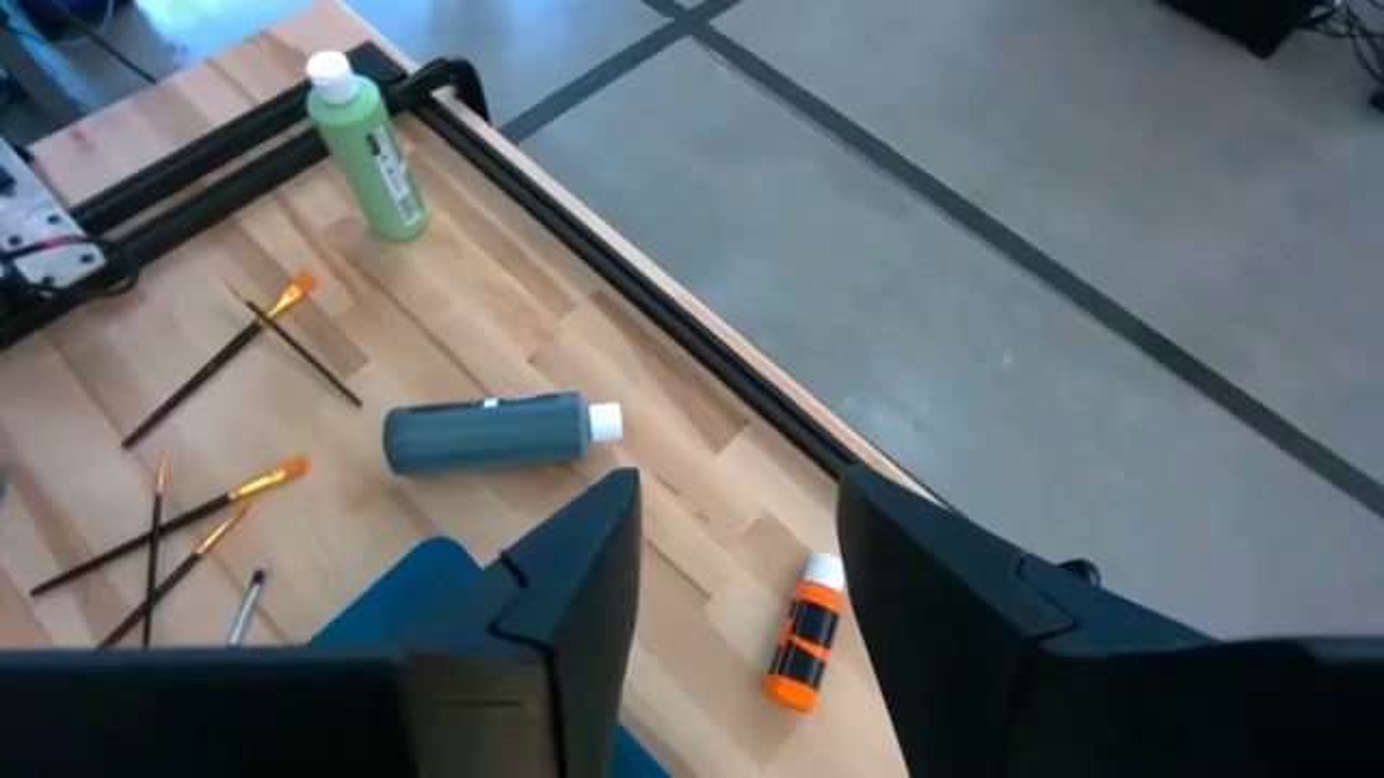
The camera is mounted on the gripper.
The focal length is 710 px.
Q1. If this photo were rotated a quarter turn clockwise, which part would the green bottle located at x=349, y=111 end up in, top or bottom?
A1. top

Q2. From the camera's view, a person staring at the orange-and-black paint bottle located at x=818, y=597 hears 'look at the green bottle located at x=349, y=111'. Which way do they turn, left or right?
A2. left

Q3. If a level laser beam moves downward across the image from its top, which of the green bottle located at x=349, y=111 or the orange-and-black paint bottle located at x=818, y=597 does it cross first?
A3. the green bottle

